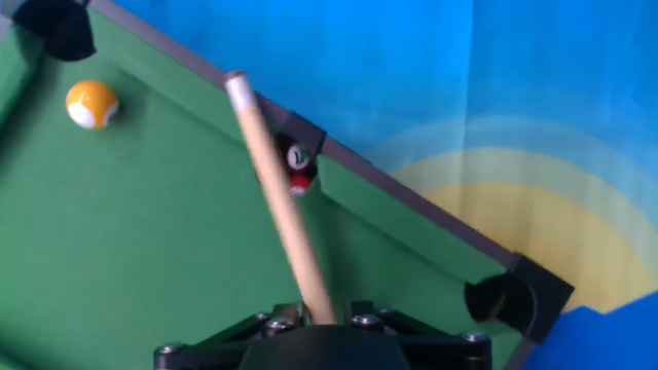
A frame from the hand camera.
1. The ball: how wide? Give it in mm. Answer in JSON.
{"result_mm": 25}
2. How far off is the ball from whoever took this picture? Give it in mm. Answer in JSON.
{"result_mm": 247}
